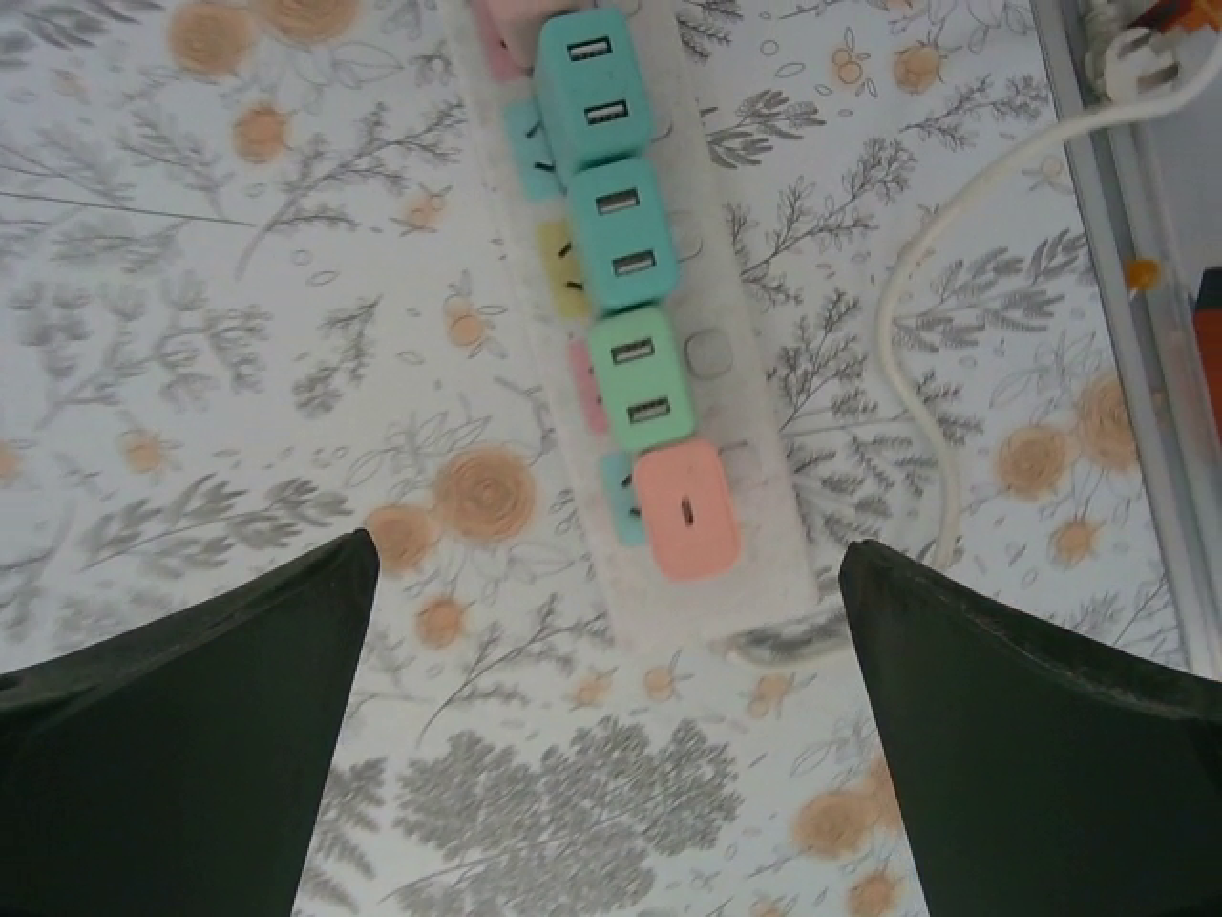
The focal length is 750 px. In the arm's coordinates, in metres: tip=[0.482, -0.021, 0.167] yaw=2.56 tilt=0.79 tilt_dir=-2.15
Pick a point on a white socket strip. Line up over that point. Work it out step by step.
White socket strip: pixel (659, 612)
Where the gripper would land: (612, 483)
Offset right in the picture ≈ 0.017 m
Offset up in the picture ≈ -0.048 m
Picture right, in the arm's axes = (cos(yaw), sin(yaw)) = (cos(2.56), sin(2.56)) = (-0.836, 0.549)
Picture up, in the arm's axes = (-sin(yaw), cos(yaw)) = (-0.549, -0.836)
Move = offset right * picture right + offset up * picture up = 0.017 * (-0.836, 0.549) + (-0.048) * (-0.549, -0.836) = (0.012, 0.049) m
Goal = tip + move = (0.482, -0.021) + (0.012, 0.049) = (0.494, 0.028) m
Distance to move = sqrt(0.012^2 + 0.049^2) = 0.050 m
Lined up before moving (within 0.02 m)? 0.050 >= 0.02, so no
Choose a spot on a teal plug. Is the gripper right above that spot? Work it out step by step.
Teal plug: pixel (617, 214)
Where the gripper would land: (612, 483)
Offset right in the picture ≈ 0.001 m
Offset up in the picture ≈ 0.083 m
Picture right, in the arm's axes = (cos(yaw), sin(yaw)) = (cos(2.56), sin(2.56)) = (-0.836, 0.549)
Picture up, in the arm's axes = (-sin(yaw), cos(yaw)) = (-0.549, -0.836)
Move = offset right * picture right + offset up * picture up = 0.001 * (-0.836, 0.549) + 0.083 * (-0.549, -0.836) = (-0.046, -0.069) m
Goal = tip + move = (0.482, -0.021) + (-0.046, -0.069) = (0.436, -0.090) m
Distance to move = sqrt((-0.046)^2 + (-0.069)^2) = 0.083 m
Lined up (within 0.02 m)? 0.083 >= 0.02, so no
